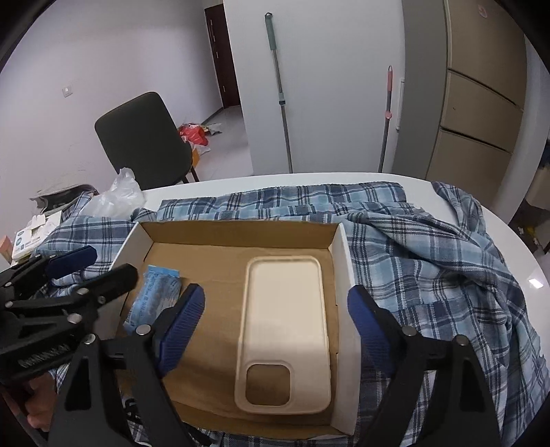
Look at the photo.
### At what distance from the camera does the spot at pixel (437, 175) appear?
70.1 cm

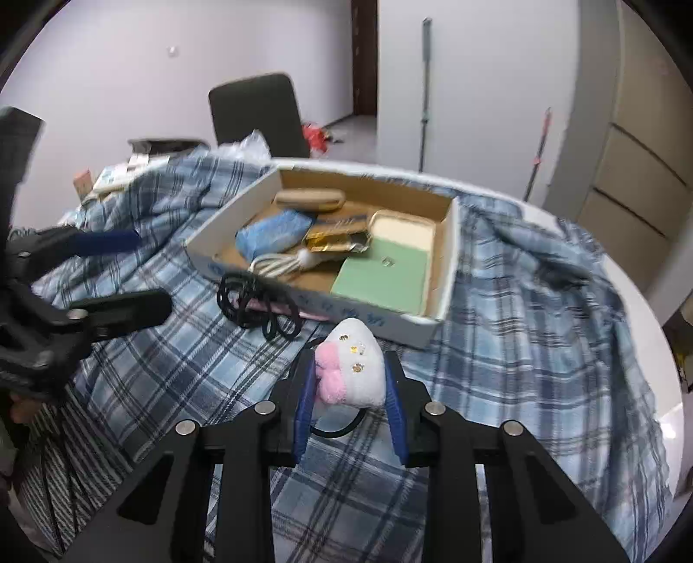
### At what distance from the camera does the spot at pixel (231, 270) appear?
20.9 cm

